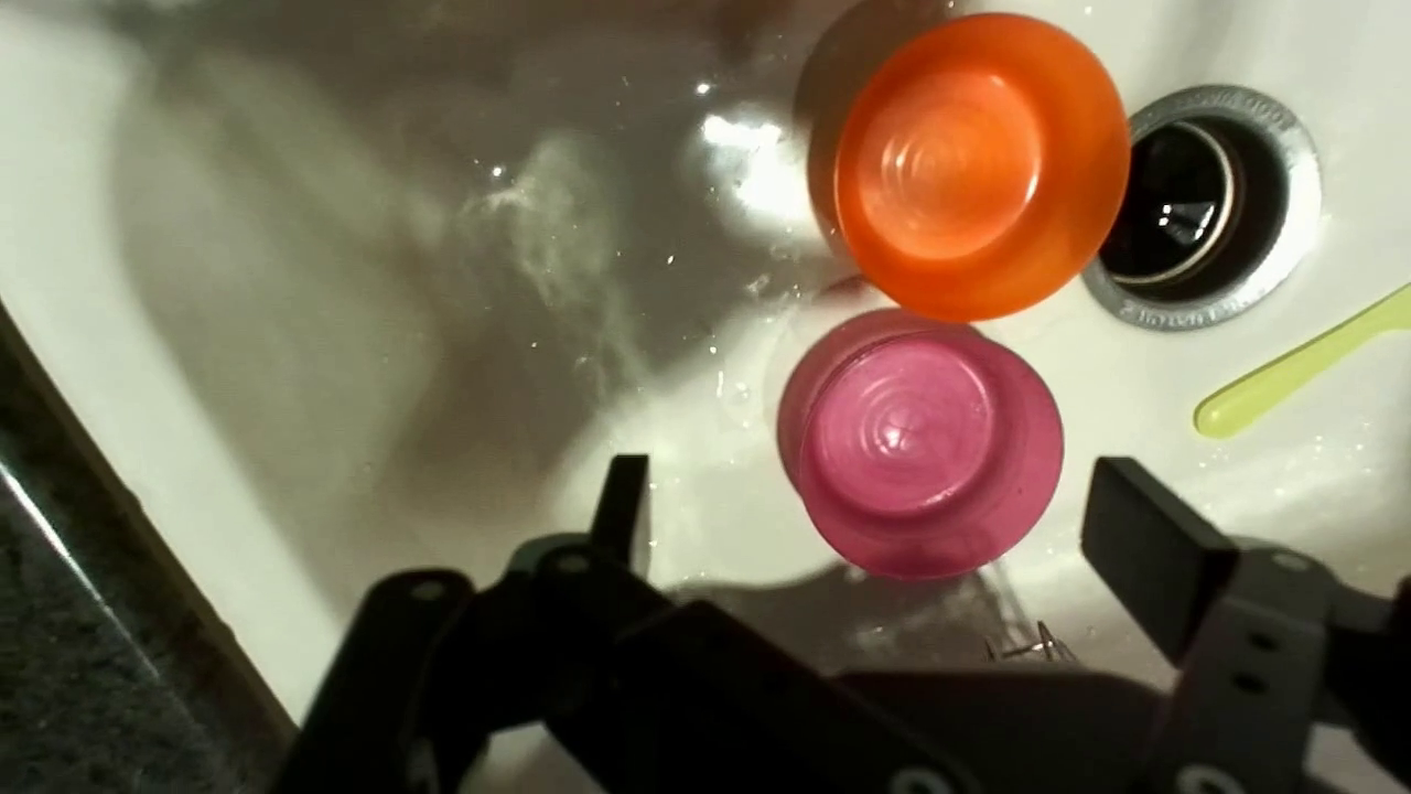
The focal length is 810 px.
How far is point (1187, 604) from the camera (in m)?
0.127
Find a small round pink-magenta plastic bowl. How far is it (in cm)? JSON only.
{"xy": [915, 441], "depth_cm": 38.5}
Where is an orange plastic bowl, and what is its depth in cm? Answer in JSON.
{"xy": [981, 165], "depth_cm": 33.5}
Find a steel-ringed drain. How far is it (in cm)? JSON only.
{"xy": [1207, 215], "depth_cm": 37.7}
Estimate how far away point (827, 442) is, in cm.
37.7
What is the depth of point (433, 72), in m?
0.329
